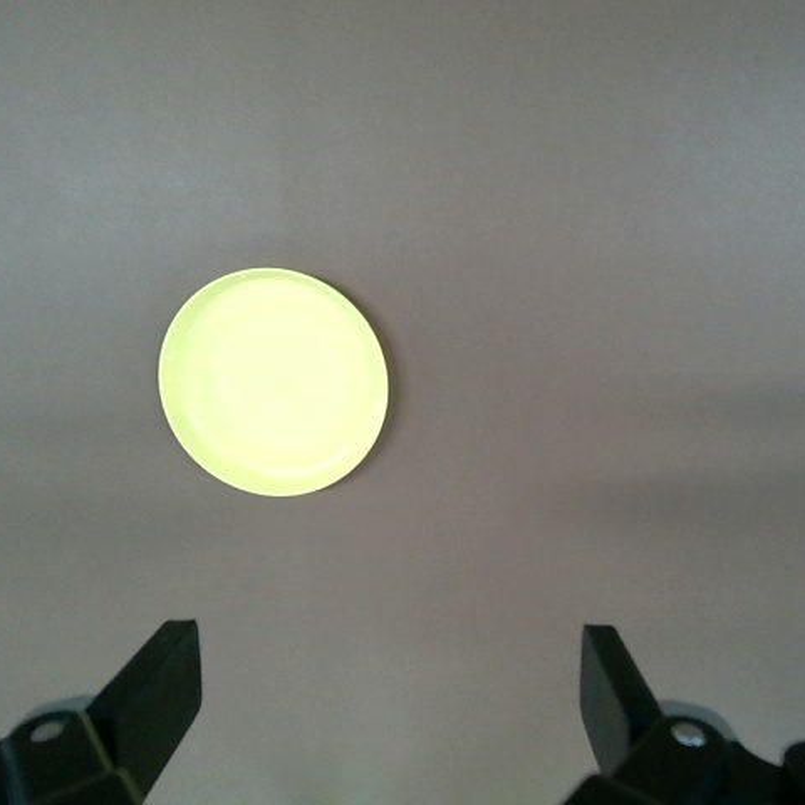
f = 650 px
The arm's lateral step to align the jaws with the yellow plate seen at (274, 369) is 4.8 in left.
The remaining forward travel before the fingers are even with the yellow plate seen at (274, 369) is 14.7 in.
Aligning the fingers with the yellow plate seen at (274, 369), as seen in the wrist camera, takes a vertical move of 1.8 in up.
